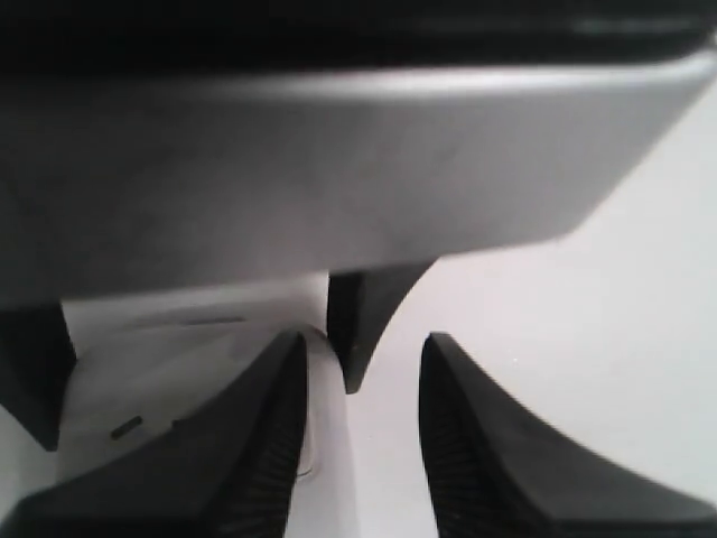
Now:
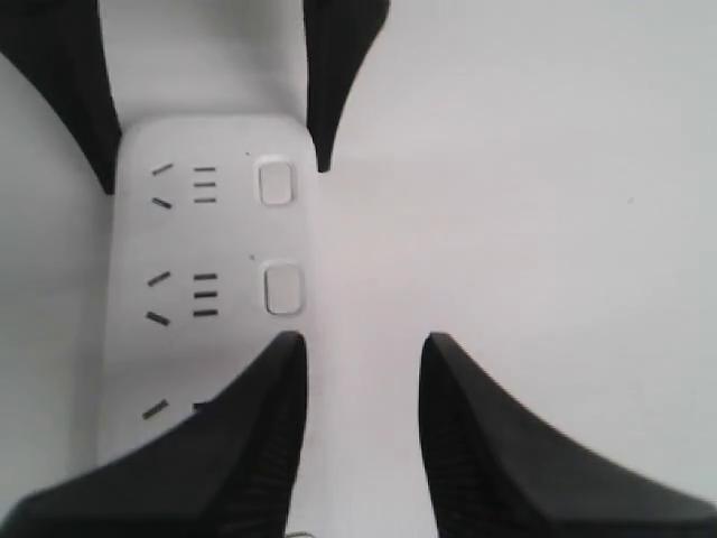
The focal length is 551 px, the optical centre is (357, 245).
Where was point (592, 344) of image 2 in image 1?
out of view
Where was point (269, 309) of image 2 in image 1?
out of view
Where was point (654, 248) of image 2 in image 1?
out of view
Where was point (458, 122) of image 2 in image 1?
[513, 304]
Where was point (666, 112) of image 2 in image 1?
out of view
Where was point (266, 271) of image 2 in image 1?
out of view
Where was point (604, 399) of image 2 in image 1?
out of view
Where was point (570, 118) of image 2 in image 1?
[646, 294]
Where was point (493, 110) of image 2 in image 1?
[553, 286]
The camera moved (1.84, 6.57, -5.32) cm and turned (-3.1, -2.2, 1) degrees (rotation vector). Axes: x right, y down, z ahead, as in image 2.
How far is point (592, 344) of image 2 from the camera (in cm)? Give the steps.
In image 1: out of view, so can't triangulate
Depth ≈ 22.2 cm
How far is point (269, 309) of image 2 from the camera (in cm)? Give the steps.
In image 1: out of view, so can't triangulate
Depth ≈ 18.1 cm
